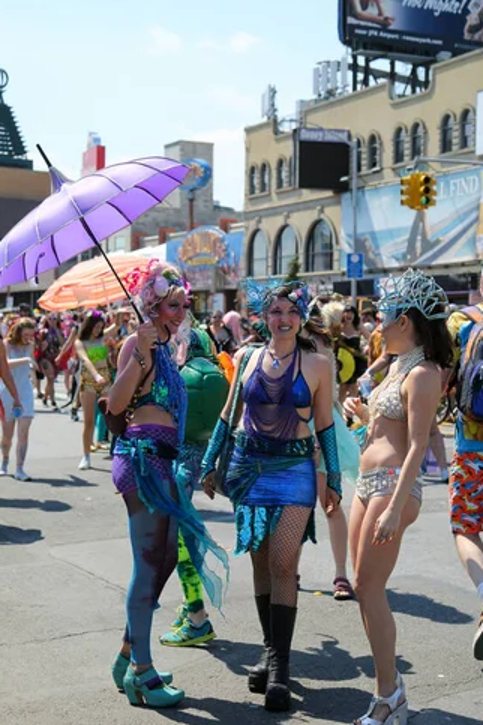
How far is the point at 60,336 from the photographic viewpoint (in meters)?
30.1

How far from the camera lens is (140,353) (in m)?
4.61

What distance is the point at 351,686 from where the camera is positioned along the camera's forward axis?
4.95m

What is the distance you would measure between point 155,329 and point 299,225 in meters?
45.3

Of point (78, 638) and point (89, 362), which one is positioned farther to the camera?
point (89, 362)

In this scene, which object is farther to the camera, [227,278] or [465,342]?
[227,278]

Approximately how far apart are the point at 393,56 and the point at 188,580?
1875 inches

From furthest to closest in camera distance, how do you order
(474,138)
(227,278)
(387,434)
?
(227,278), (474,138), (387,434)

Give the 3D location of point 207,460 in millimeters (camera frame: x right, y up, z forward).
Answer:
(-162, -468, 5001)

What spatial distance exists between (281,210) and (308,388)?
46394 millimetres

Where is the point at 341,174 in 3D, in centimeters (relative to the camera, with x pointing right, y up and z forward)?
(445, 836, 4655)

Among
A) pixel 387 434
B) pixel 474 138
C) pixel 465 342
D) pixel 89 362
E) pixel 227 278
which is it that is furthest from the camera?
pixel 227 278

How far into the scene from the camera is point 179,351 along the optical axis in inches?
227

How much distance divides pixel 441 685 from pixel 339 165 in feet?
141

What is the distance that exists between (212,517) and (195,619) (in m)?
3.74

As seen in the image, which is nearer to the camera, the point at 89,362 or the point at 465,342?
the point at 465,342

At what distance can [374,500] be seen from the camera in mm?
4234

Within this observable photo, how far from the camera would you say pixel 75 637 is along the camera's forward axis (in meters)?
5.78

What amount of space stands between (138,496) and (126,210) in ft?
5.68

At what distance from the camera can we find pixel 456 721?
4463mm

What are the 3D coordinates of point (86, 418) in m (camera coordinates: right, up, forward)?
(-1.83, -0.65, 12.28)

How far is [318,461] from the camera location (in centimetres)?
641

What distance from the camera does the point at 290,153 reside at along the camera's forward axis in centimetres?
5075
